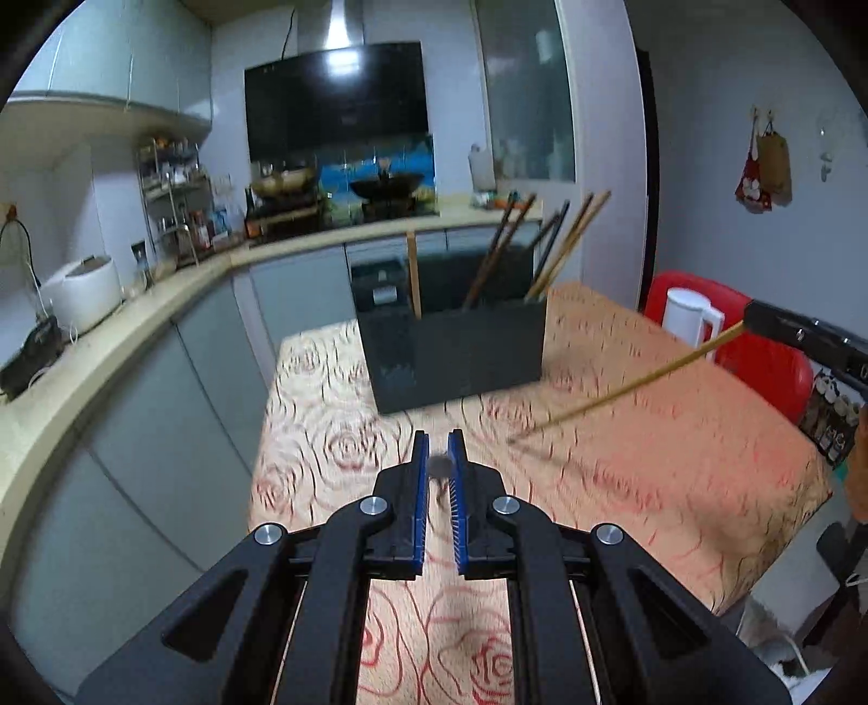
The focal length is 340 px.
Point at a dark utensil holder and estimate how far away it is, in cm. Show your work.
Position in the image: (456, 353)
Opposite edges: (440, 255), (468, 395)
Apparent size = √((468 - 440)² + (395 - 255)²) = 143 px
Real size ≈ 16.5 cm
Distance = focal length × real size / apparent size = 340 × 16.5 / 143 = 39.2 cm
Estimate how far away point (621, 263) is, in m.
1.038
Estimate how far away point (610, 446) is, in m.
0.306
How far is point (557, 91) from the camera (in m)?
0.805
